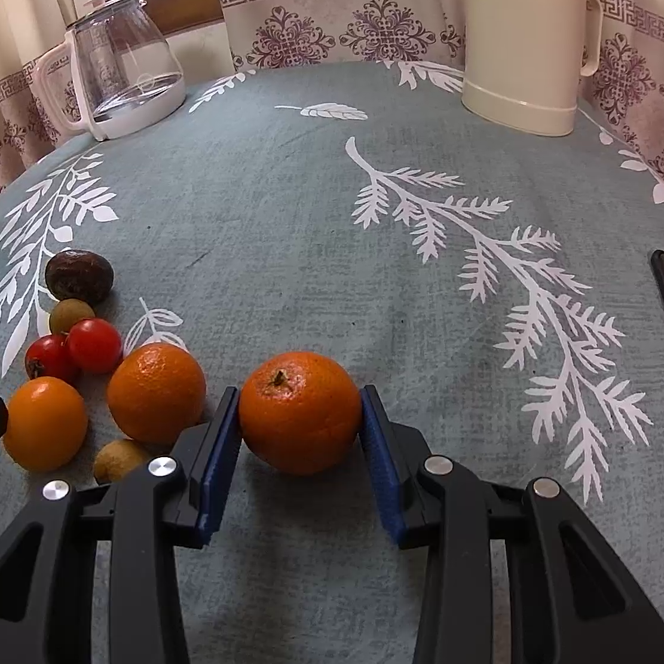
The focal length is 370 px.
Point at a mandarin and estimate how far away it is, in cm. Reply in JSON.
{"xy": [299, 413], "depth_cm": 9.9}
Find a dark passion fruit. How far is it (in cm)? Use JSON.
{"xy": [78, 277], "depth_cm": 17.5}
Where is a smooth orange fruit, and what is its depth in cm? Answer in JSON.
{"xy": [45, 424], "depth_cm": 11.0}
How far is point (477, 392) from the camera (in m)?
0.126
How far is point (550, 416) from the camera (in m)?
0.111
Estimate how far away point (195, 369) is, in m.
0.128
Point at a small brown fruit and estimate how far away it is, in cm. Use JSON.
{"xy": [122, 461], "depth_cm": 10.9}
